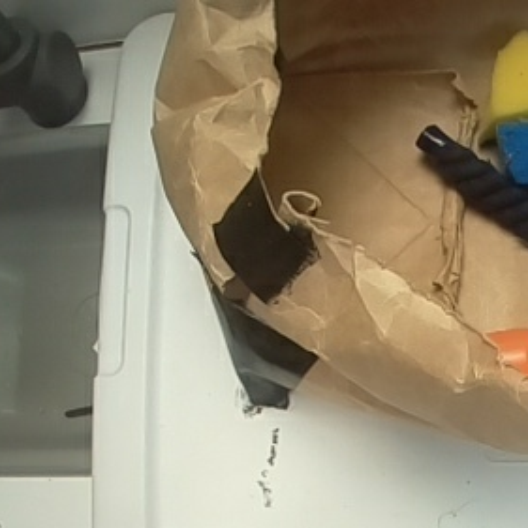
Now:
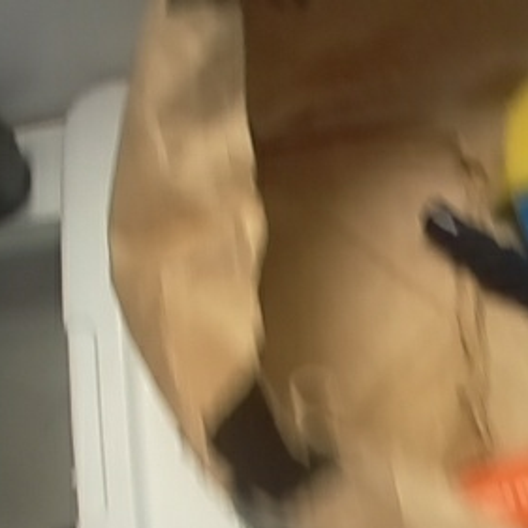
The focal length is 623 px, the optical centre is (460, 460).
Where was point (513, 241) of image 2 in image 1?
[494, 164]
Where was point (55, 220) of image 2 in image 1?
[105, 122]
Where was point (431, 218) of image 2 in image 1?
[424, 135]
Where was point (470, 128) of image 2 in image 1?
[467, 73]
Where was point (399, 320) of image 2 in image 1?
[391, 224]
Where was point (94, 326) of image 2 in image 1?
[130, 211]
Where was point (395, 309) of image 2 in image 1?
[389, 214]
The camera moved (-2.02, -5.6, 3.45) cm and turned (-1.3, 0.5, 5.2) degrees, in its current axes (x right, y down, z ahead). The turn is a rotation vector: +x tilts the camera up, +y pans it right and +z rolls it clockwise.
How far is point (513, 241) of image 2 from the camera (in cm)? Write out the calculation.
Same point in image 1: (494, 164)
Lens distortion: small
With the camera's turn undone = (494, 164) rotated by (1.3, -0.5, -5.2) degrees = (461, 145)
Disparity in y = 145 - 241 = -96 px
Pixels from centre = 145 - 460 = -315 px
Depth = (focal length * move down - pixels from centre * move ahead) / disparity = (623 * (-5.6) - (-315) * 3.45) / (-96) = (-3488.8 - (-1086.75)) / (-96) = -2402.05 / (-96) = 25.0 cm
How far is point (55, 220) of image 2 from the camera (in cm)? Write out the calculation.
Same point in image 1: (105, 122)
Lens distortion: too large to triangulate
Estimated depth ≈ 26.6 cm
